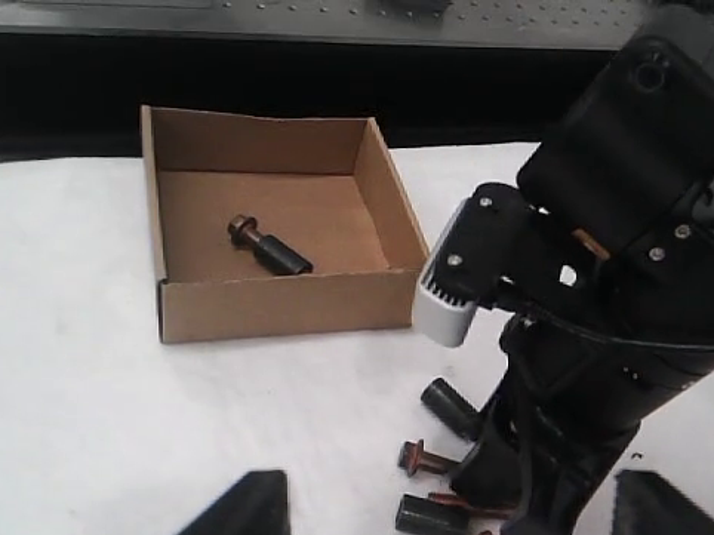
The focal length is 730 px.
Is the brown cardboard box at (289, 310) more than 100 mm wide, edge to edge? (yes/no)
Yes
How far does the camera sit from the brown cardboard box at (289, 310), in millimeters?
412 mm
